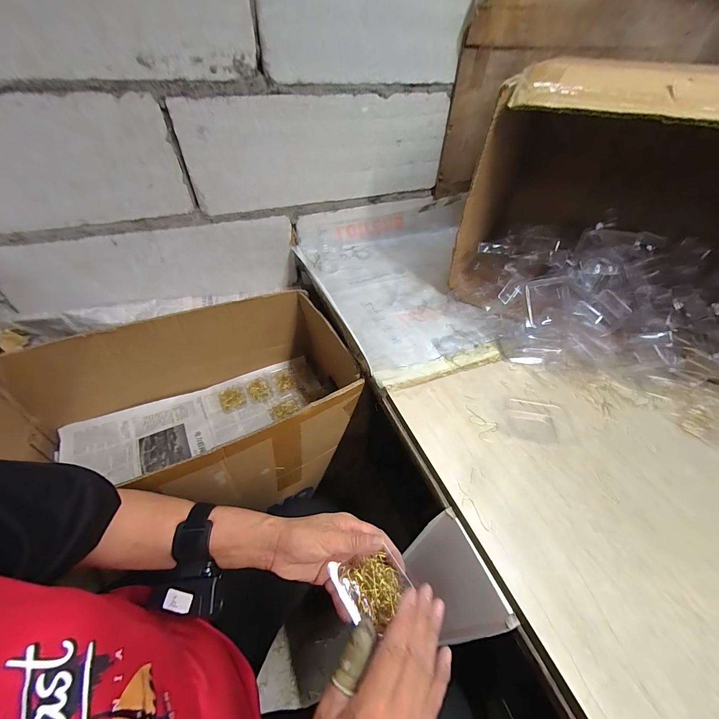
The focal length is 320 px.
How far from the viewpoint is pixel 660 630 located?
0.987ft

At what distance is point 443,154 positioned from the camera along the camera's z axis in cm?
79.5

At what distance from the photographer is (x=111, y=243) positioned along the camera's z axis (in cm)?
66.6

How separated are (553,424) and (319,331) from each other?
55.9 cm

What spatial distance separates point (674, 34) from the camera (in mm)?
850

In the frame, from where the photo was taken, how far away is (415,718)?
22.9 centimetres

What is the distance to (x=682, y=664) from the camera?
0.939ft

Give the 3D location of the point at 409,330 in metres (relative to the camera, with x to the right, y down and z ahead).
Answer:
(0.097, -0.056, 0.608)

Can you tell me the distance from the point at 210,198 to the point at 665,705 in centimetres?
94.9

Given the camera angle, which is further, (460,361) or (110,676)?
(460,361)

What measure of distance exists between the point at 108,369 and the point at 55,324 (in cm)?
15.4

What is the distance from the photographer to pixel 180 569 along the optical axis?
0.32 m

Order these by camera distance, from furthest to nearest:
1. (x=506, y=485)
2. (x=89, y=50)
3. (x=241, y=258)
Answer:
1. (x=241, y=258)
2. (x=89, y=50)
3. (x=506, y=485)

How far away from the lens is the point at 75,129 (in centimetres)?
52.8

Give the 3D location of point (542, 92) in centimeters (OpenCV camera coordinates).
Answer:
(27.6, -40.4, 47.7)

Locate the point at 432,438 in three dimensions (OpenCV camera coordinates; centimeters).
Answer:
(10.5, 11.2, 45.0)

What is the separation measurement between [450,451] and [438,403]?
0.272 ft

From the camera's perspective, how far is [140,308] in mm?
708

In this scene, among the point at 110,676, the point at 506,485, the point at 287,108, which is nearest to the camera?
the point at 110,676

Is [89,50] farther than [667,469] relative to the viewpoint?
Yes

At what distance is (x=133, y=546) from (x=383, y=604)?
0.845 feet

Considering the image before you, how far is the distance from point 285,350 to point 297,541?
0.59m

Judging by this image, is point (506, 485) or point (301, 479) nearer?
point (506, 485)
